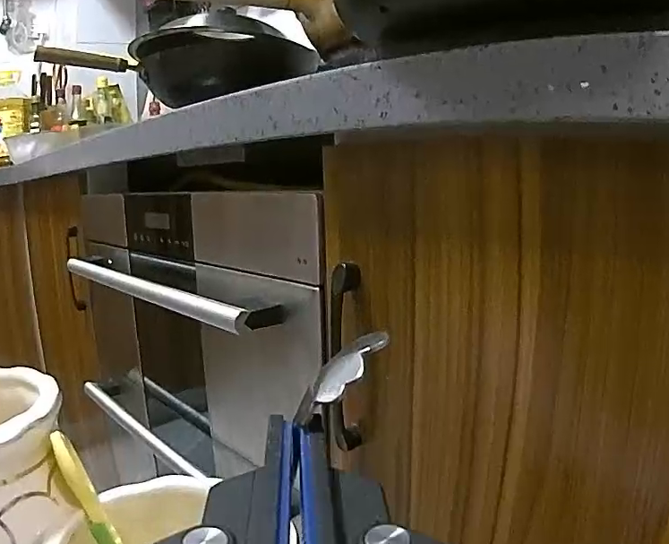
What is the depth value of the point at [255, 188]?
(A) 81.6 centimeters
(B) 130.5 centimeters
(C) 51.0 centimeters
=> C
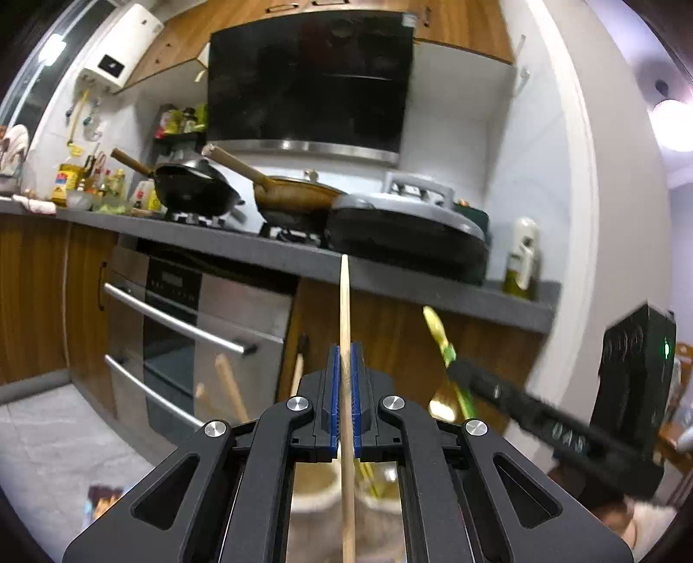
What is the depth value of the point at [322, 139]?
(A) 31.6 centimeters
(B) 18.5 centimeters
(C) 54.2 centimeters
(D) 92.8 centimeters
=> D
